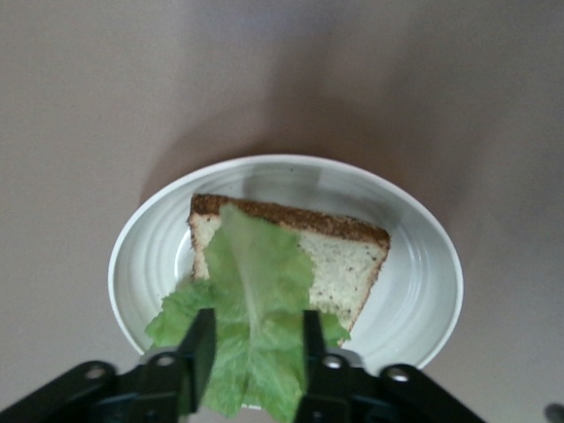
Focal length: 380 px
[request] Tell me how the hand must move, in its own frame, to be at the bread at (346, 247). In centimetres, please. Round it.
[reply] right: 4 cm, up: 3 cm and forward: 4 cm
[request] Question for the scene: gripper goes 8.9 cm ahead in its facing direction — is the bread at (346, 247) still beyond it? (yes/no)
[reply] no
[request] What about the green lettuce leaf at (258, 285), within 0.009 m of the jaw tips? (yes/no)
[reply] no
